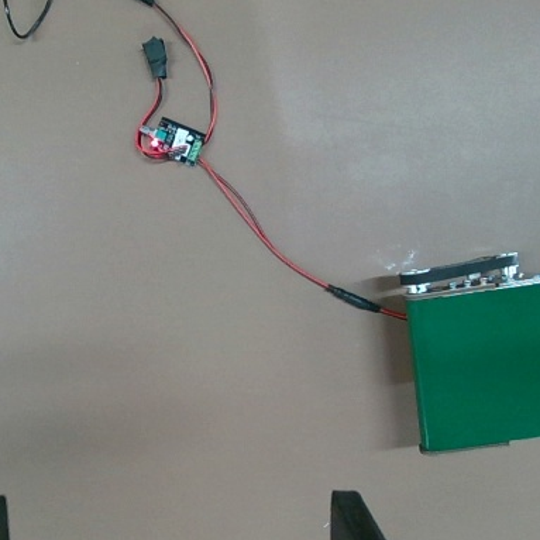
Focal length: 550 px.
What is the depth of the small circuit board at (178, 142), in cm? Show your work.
Physical size: about 5.0 cm
Edge pixels: (154, 132), (199, 151)
Size in pixels = sqrt((199 - 154)^2 + (151 - 132)^2) = 49 px
Depth = focal length * physical size / size in pixels = 550 * 5.0 / 49 = 56.1 cm
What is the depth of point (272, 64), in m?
0.547
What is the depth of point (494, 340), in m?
0.506
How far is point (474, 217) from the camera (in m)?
0.559
